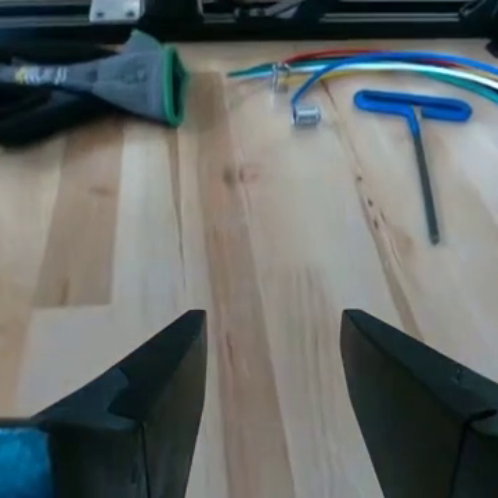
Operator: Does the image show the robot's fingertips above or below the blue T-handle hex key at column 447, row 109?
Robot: below
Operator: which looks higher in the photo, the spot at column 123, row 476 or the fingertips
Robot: the fingertips
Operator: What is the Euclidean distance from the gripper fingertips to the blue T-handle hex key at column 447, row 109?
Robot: ~0.369 m
